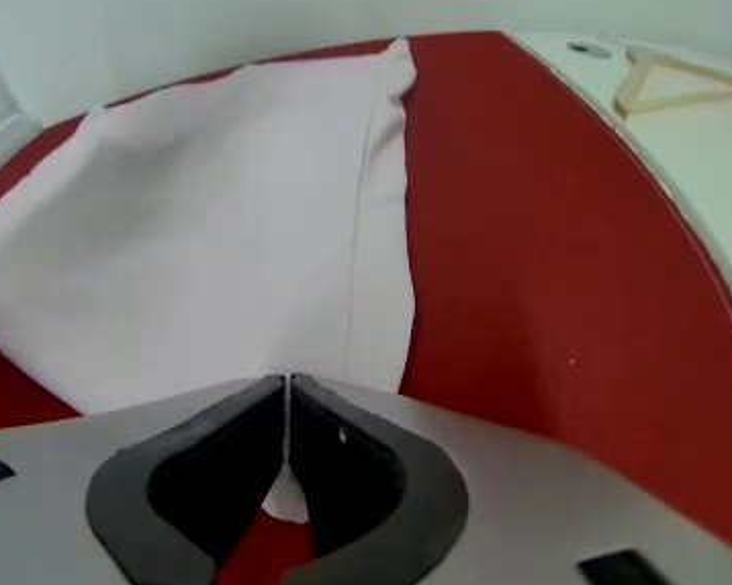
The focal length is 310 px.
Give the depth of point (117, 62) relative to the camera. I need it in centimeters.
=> It's 39.8 centimeters away.
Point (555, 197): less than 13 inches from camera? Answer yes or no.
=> yes
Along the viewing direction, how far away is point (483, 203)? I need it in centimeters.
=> The camera is 18.1 centimeters from point (483, 203).
